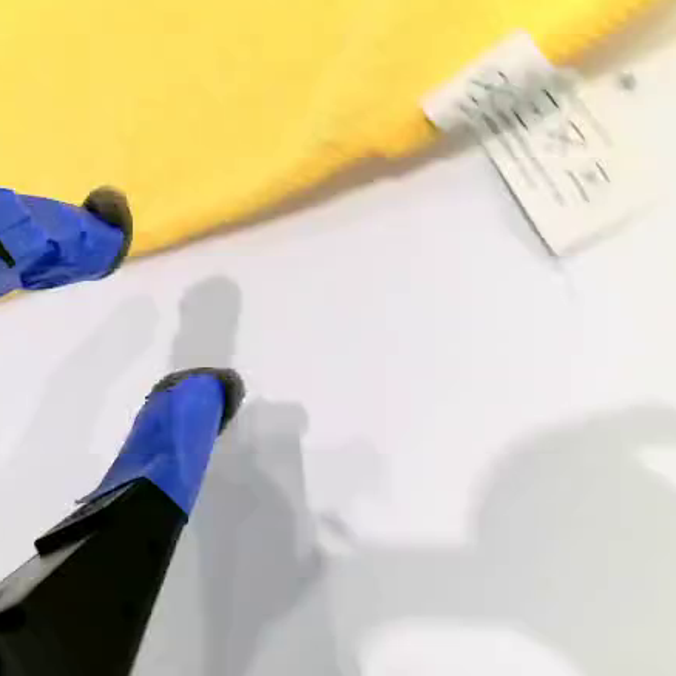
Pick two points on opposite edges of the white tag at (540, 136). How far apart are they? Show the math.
Actual size ≈ 4.8 cm
Endpoints: (474, 65), (619, 221)
Size in pixels = sqrt((619 - 474)^2 + (221 - 65)^2) = 213 px
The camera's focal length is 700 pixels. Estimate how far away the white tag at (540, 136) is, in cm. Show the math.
Distance from the camera = focal length * actual size / size in pixels = 700 * 4.8 / 213 = 15.8 cm
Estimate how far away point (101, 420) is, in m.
0.198
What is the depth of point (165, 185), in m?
0.201
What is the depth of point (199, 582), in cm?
17.9
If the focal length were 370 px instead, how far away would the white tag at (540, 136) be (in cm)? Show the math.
Distance from the camera = focal length * actual size / size in pixels = 370 * 4.8 / 213 = 8.3 cm
